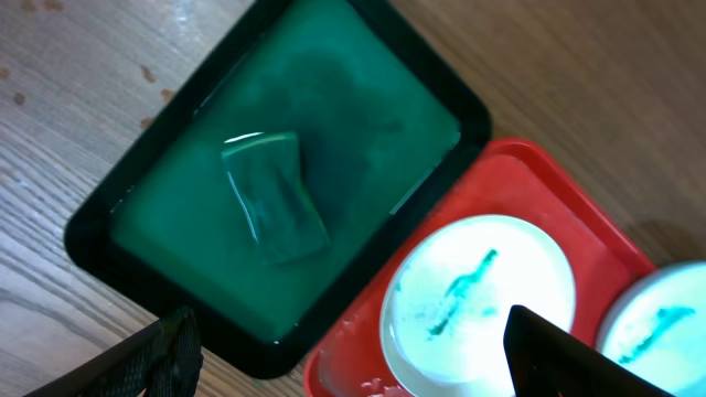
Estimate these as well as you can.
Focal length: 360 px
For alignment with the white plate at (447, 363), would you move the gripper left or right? right
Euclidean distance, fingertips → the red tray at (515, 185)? roughly 27.6cm
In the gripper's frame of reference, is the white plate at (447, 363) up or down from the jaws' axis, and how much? 21.9cm down
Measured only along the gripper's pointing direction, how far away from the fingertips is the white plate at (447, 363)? roughly 16.7cm
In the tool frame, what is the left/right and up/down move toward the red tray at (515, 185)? 14.7cm right, 6.0cm down
